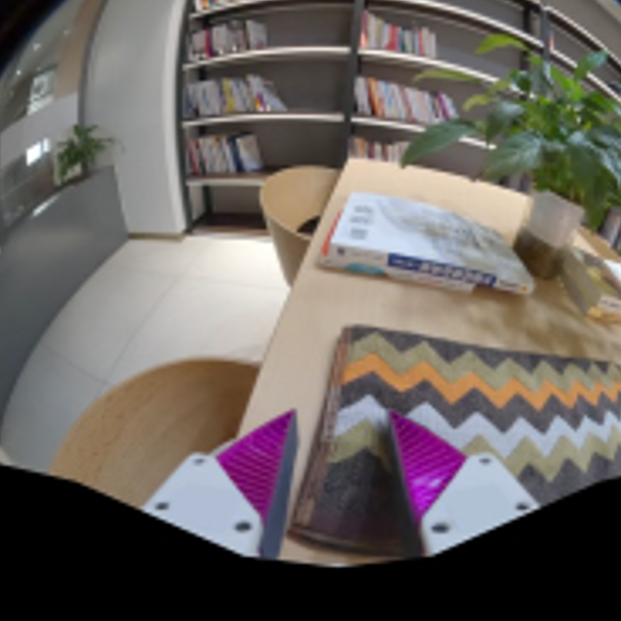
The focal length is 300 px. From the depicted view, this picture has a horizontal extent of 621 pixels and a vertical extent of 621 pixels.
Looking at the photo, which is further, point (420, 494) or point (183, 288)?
point (183, 288)

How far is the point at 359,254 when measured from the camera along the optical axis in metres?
0.325

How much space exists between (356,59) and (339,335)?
60.04 inches

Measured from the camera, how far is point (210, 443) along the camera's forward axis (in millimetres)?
320

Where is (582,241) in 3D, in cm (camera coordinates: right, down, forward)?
(69.1, -17.3, 49.3)

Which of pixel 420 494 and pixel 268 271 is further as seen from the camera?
pixel 268 271

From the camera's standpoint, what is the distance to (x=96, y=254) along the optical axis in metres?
1.679

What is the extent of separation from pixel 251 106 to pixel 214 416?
1758 millimetres

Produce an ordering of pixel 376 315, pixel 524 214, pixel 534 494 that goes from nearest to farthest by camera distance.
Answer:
pixel 534 494
pixel 376 315
pixel 524 214

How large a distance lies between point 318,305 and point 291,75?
181.7 cm

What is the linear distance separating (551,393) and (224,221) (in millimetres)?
2178

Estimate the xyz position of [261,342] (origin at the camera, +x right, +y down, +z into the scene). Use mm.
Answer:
(-212, 138, 1259)

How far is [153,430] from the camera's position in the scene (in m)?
0.266

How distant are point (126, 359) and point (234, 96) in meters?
1.572

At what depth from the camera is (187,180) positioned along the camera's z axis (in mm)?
1717

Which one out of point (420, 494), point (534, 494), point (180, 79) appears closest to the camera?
point (420, 494)

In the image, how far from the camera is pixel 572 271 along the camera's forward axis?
0.330m

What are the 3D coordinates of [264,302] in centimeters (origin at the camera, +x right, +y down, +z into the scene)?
(-22.7, -4.1, 145.6)

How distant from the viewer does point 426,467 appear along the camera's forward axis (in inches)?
3.75

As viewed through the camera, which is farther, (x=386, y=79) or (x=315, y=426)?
(x=386, y=79)

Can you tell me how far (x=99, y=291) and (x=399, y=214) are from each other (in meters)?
1.863

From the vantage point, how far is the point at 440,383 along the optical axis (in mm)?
209

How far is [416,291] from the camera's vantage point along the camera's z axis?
12.44 inches
